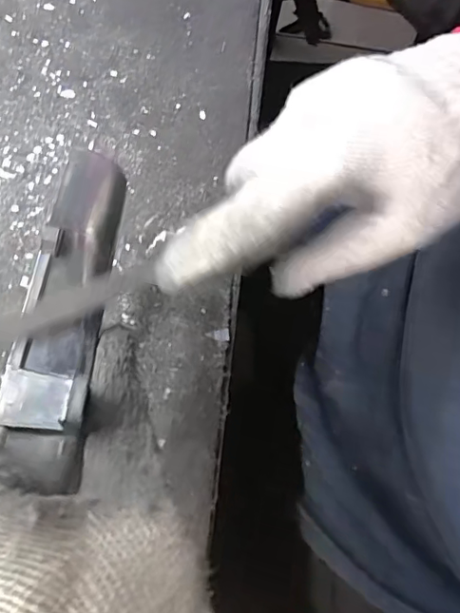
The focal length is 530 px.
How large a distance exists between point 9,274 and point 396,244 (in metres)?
0.245

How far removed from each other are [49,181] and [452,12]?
0.401 m

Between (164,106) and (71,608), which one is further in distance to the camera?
(164,106)

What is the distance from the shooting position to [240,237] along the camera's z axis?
8.18 inches

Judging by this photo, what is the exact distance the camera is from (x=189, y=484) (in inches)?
13.85

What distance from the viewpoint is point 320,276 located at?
0.255 metres

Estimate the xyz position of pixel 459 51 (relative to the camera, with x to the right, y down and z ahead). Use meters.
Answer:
(0.105, -0.117, 0.231)

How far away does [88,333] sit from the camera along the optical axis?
0.215 metres

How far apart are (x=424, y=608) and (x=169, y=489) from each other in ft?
0.663

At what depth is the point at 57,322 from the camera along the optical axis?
0.212m

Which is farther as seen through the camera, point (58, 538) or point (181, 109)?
point (181, 109)

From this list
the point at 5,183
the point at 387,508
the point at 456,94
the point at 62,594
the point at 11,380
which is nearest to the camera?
the point at 62,594

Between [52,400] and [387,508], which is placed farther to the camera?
[387,508]

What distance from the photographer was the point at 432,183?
0.721ft

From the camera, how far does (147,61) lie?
350 mm

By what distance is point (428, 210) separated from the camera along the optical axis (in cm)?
23.0

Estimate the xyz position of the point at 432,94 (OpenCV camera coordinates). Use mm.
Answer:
(86, -91, 220)

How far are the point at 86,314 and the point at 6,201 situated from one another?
0.596 feet

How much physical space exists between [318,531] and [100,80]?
37.2 centimetres

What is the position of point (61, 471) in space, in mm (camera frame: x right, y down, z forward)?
(-59, 53, 201)

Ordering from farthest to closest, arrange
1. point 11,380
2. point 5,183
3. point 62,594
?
1. point 5,183
2. point 11,380
3. point 62,594

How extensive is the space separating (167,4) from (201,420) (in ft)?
0.942

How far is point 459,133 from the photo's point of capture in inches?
8.58
